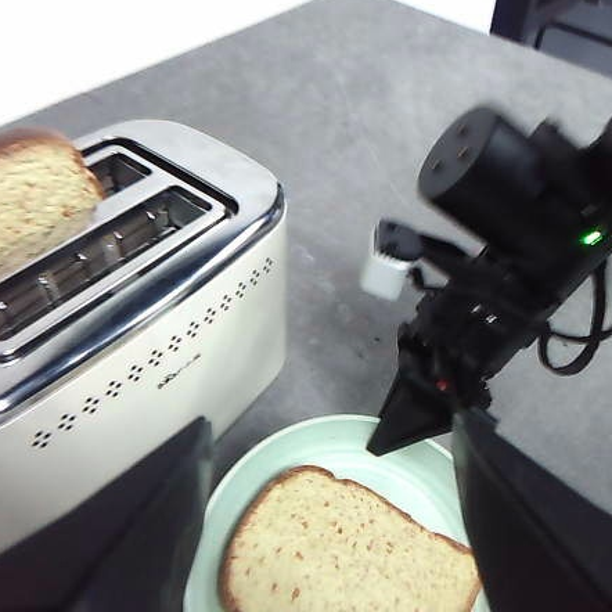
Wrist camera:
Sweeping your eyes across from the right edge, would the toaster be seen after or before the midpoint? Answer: after
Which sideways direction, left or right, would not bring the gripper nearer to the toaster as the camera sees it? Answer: right
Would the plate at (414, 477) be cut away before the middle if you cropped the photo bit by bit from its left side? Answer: no
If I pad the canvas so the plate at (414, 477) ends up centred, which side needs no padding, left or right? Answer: left
